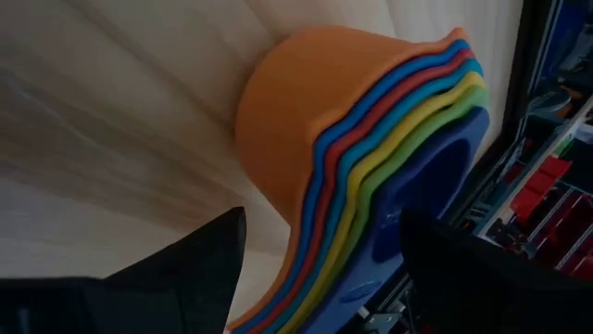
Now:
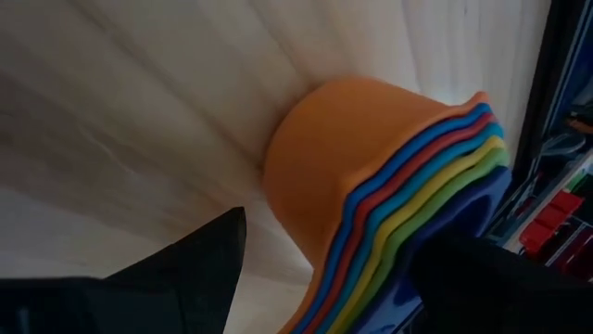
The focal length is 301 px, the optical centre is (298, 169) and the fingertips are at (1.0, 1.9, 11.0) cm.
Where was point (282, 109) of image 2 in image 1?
[249, 67]
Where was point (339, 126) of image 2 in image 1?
[307, 74]
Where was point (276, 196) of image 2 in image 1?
[248, 156]
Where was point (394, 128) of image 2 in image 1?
[363, 69]
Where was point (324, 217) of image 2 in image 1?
[296, 170]
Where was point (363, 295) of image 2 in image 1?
[341, 248]
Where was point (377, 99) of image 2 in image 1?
[347, 43]
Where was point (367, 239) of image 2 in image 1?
[340, 187]
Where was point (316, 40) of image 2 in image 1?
out of view
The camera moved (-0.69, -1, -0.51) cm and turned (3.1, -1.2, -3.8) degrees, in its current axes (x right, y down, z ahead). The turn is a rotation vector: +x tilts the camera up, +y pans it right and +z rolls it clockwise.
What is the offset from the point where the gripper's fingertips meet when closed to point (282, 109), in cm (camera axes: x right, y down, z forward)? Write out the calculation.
Same point in image 1: (249, 67)
Lens distortion: small
Without the rotation = (249, 67) rotated by (-3.1, 1.2, 3.8) degrees = (262, 82)
Shift in y = 82 - 109 = -27 px
Pixels from centre = 82 - 169 = -87 px
Depth = (focal length * move down - pixels from centre * move ahead) / shift = (301 * (-1) - (-87) * (-0.51)) / (-27) = (-301 - 44.37) / (-27) = -345.37 / (-27) = 12.8 cm
Right of the camera = (x - centre x) * depth / focal length = (282 - 298) * 12.8 / 301 = -0.7 cm
Down from the camera = (y - centre y) * depth / focal length = (109 - 169) * 12.8 / 301 = -2.6 cm
From the fingertips = (right, down, depth) - fingertips = (-0.7, -2.6, 12.8) - (1.0, 1.9, 11.0) = (-1.7, -4.5, 1.8) cm
If I closed now, would that point be between the fingertips? no
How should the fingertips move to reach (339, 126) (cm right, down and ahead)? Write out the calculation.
Same point in image 1: (307, 74)
Lens distortion: small
Without the rotation = (307, 74) rotated by (-3.1, 1.2, 3.8) degrees = (319, 93)
Shift in y = 93 - 126 = -33 px
Pixels from centre = 93 - 169 = -76 px
Depth = (focal length * move down - pixels from centre * move ahead) / shift = (301 * (-1) - (-76) * (-0.51)) / (-33) = (-301 - 38.76) / (-33) = -339.76 / (-33) = 10.3 cm
Right of the camera = (x - centre x) * depth / focal length = (339 - 298) * 10.3 / 301 = 1.4 cm
Down from the camera = (y - centre y) * depth / focal length = (126 - 169) * 10.3 / 301 = -1.5 cm
From the fingertips = (right, down, depth) - fingertips = (1.4, -1.5, 10.3) - (1.0, 1.9, 11.0) = (0.4, -3.4, -0.7) cm
If I closed now, would that point be between the fingertips? no
